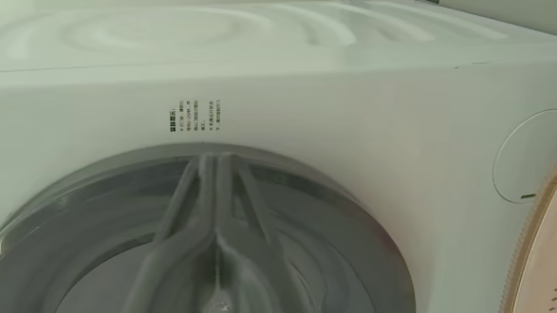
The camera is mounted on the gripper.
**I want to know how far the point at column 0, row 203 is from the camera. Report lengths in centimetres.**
40 centimetres

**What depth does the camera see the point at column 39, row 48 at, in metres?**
0.47 metres

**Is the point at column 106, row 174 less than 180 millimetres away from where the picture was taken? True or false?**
False

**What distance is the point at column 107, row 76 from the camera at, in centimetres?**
39 centimetres

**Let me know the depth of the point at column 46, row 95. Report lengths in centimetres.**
37 centimetres

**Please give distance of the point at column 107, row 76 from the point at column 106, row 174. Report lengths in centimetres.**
8 centimetres

